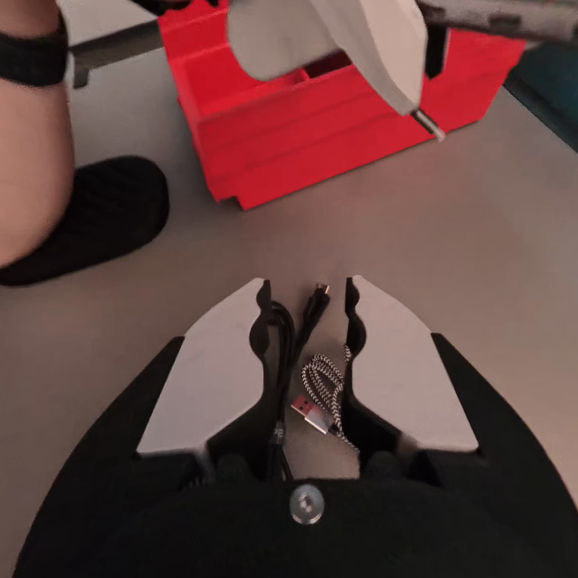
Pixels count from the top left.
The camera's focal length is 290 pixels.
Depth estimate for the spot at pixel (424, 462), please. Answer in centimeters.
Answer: Roughly 5.8 centimeters.
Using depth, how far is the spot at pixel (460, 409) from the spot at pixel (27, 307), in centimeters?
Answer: Roughly 36.1 centimeters.
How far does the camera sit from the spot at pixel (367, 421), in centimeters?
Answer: Roughly 6.7 centimeters.
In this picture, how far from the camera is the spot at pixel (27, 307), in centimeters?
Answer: Roughly 29.3 centimeters.
